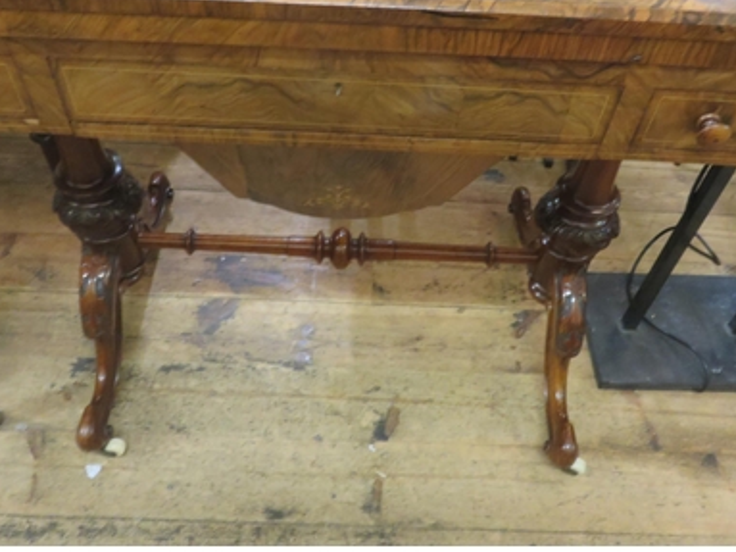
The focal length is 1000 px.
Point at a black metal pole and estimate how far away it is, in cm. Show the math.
Position in the image: (677, 243)
Opposite edges: (625, 329), (723, 168)
Size in the image = √((723 - 625)² + (329 - 168)²) = 188 px
Real size ≈ 21.1 cm
Depth = focal length · real size / size in the image = 1000 · 21.1 / 188 = 112.2 cm
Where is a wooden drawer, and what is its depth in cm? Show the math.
Position in the image: (339, 104)
Opposite edges: (66, 93), (608, 116)
Size in the image = √((608 - 66)² + (116 - 93)²) = 542 px
Real size ≈ 47.2 cm
Depth = focal length · real size / size in the image = 1000 · 47.2 / 542 = 87.1 cm
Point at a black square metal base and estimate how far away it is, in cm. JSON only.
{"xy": [688, 324], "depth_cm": 128.5}
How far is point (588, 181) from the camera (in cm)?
105.8
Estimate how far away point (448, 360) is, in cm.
126.0
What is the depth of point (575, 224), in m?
1.087
